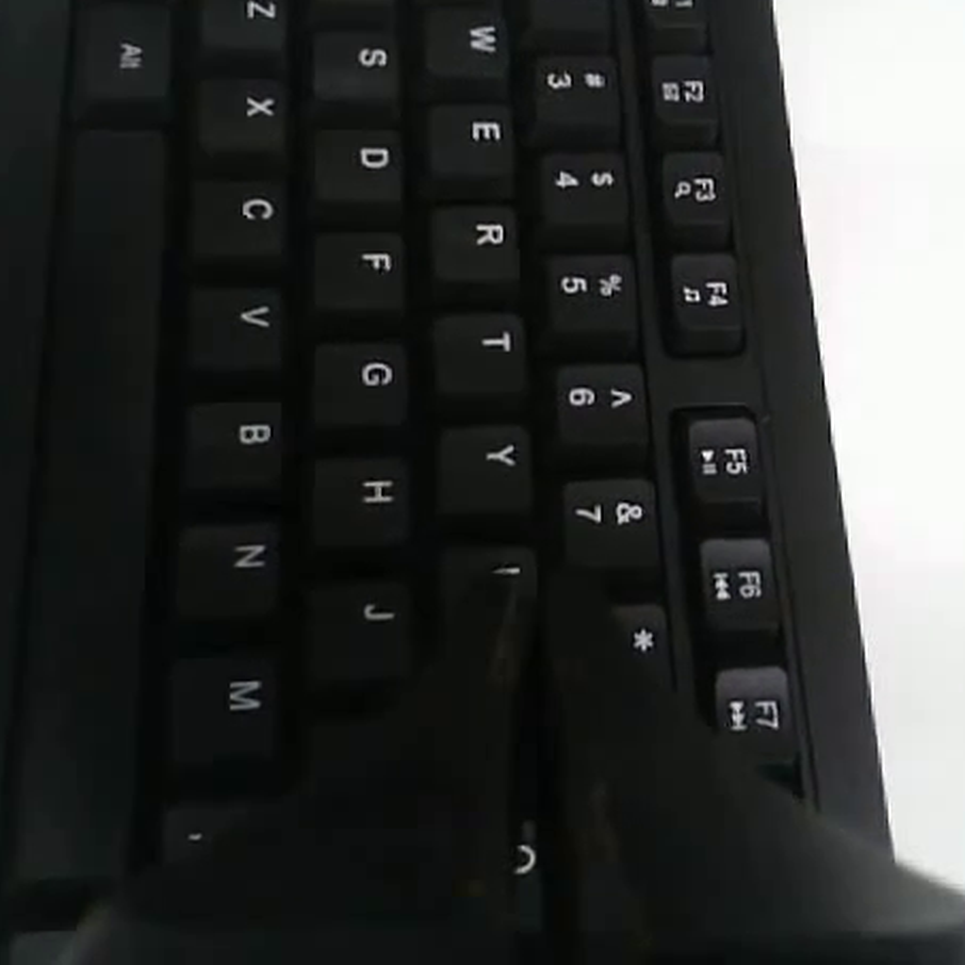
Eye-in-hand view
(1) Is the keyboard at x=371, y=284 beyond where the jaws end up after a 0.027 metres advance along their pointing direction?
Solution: yep
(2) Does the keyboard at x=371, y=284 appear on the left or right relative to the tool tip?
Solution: left
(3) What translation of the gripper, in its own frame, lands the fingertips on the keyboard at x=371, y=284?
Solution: left by 0.025 metres; up by 0.033 metres; forward by 0.067 metres
